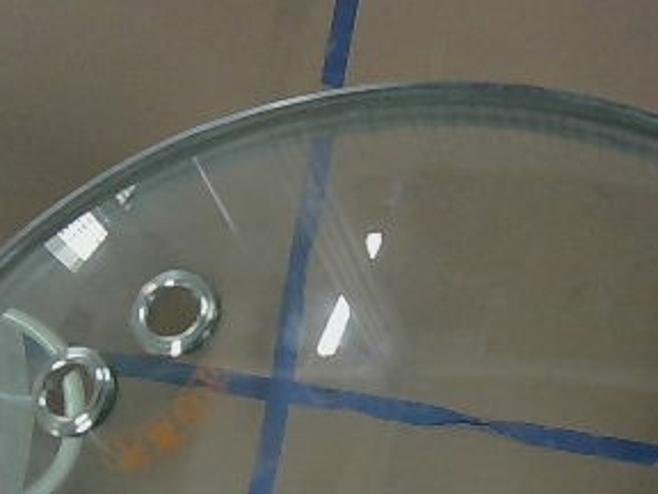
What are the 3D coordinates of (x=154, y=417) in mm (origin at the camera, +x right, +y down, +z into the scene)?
(-68, 66, 409)

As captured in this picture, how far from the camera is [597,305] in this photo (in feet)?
1.440

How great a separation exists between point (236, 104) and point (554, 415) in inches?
7.59

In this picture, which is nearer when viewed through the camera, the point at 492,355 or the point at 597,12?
the point at 492,355

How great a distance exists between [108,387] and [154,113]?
20.1 centimetres

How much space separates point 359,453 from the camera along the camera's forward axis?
44.4cm

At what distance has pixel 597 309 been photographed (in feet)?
1.444

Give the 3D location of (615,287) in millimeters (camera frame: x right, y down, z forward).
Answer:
(118, 17, 438)

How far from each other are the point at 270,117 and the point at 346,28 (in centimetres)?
28.5

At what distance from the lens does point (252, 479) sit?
0.429m

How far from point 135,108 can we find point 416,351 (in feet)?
0.522

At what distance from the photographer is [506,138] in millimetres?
211

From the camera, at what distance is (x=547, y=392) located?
45.1 centimetres

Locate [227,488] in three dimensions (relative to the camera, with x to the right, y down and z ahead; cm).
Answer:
(-4.1, 9.8, 42.5)

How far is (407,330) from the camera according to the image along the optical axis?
0.426m

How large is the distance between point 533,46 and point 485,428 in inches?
6.78

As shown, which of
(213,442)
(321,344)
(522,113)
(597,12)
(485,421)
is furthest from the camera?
(597,12)

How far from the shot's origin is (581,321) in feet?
1.446

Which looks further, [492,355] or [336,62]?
[336,62]

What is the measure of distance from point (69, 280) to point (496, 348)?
25.9 cm

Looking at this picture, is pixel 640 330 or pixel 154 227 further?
pixel 640 330

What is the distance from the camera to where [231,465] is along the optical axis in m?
0.427

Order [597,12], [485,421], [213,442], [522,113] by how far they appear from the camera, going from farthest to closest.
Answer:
[597,12]
[485,421]
[213,442]
[522,113]
